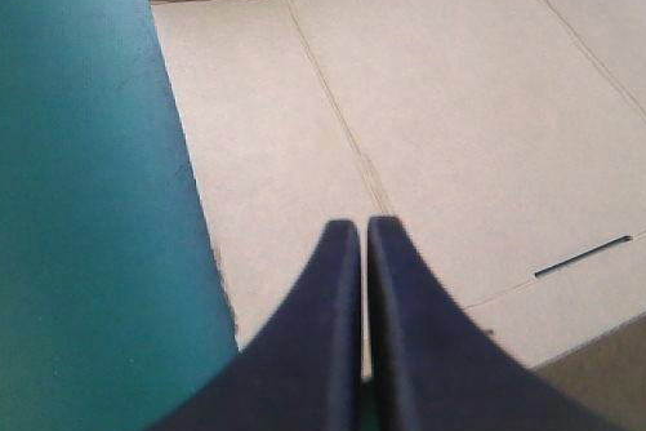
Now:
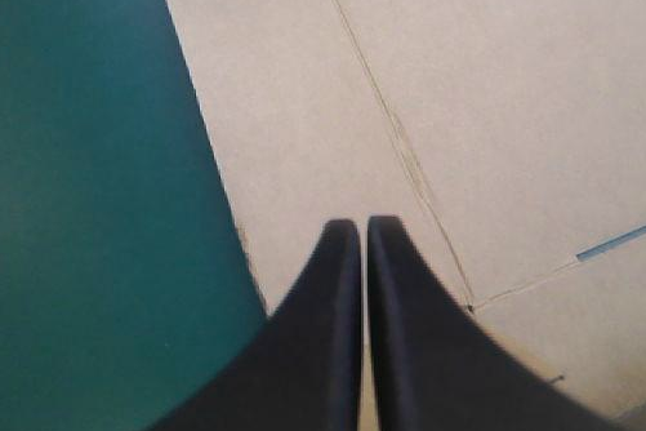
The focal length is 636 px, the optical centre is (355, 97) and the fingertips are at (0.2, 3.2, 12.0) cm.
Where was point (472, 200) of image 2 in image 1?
[436, 227]
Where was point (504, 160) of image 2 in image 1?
[466, 192]
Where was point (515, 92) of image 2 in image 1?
[474, 136]
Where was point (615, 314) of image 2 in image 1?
[573, 324]
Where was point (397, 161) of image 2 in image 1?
[367, 194]
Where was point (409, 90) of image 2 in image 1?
[379, 135]
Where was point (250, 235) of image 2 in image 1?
[225, 255]
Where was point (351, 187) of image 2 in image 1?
[322, 215]
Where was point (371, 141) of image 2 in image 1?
[343, 176]
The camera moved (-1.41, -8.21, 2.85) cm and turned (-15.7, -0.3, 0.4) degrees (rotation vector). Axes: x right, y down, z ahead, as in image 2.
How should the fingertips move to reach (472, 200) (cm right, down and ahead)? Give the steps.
Match in image 1: (436, 227)
Lens distortion: small
Corrected for the turn = (436, 227) rotated by (15.7, 0.3, -0.4) degrees = (438, 50)
Disparity in y = 50 - 200 = -150 px
Pixels from centre = 50 - 97 = -47 px
Depth = (focal length * move down - pixels from centre * move ahead) / disparity = (636 * (-8.21) - (-47) * 2.85) / (-150) = (-5221.56 - (-133.95)) / (-150) = -5087.61 / (-150) = 33.9 cm
Right of the camera = (x - centre x) * depth / focal length = (472 - 355) * 33.9 / 636 = 6.2 cm
Down from the camera = (y - centre y) * depth / focal length = (200 - 97) * 33.9 / 636 = 5.5 cm
From the fingertips = (right, down, depth) - fingertips = (6.2, 5.5, 33.9) - (0.2, 3.2, 12.0) = (6.0, 2.3, 21.9) cm
Between the fingers? no
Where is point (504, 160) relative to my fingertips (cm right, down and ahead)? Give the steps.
Match in image 1: (466, 192)
Lens distortion: small
Corrected for the turn = (466, 192) rotated by (15.7, 0.3, -0.4) degrees = (469, 16)
Disparity in y = 16 - 160 = -144 px
Pixels from centre = 16 - 97 = -81 px
Depth = (focal length * move down - pixels from centre * move ahead) / disparity = (636 * (-8.21) - (-81) * 2.85) / (-144) = (-5221.56 - (-230.85)) / (-144) = -4990.71 / (-144) = 34.7 cm
Right of the camera = (x - centre x) * depth / focal length = (504 - 355) * 34.7 / 636 = 8.1 cm
Down from the camera = (y - centre y) * depth / focal length = (160 - 97) * 34.7 / 636 = 3.4 cm
From the fingertips = (right, down, depth) - fingertips = (8.1, 3.4, 34.7) - (0.2, 3.2, 12.0) = (7.9, 0.2, 22.7) cm
Between the fingers? no
